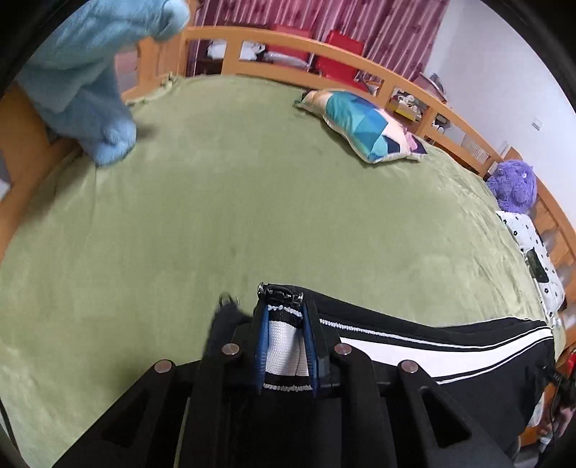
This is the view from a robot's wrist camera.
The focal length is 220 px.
<question>Is pixel 358,66 at a shallower depth than pixel 376,183?</question>
<answer>no</answer>
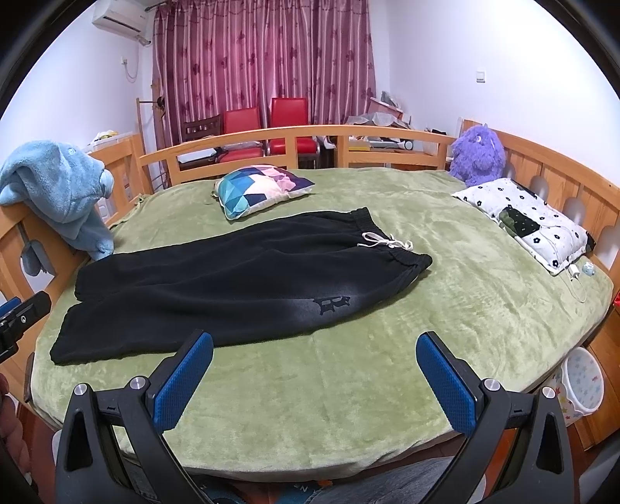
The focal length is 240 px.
<question>Is pixel 480,184 at a shallower depth than pixel 358,67?</question>
<answer>yes</answer>
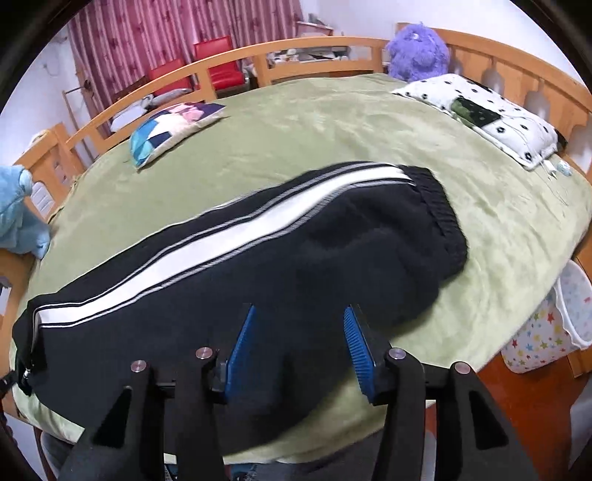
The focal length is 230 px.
<question>Is pixel 389,193 at a shallower depth than pixel 431,363?</question>
<answer>no</answer>
